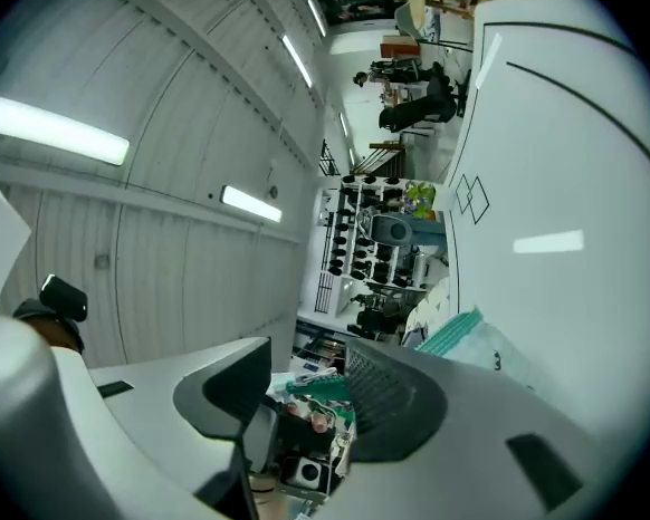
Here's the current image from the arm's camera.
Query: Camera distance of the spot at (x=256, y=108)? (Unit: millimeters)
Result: about 1898 millimeters
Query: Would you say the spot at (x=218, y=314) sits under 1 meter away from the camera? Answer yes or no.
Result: no
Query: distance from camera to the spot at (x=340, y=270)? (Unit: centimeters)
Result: about 313.9 centimeters
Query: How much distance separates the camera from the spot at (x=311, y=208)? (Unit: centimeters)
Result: about 377.3 centimeters
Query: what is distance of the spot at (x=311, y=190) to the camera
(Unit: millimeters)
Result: about 3740 millimeters
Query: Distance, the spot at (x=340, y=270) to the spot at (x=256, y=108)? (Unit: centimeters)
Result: about 307.1 centimeters
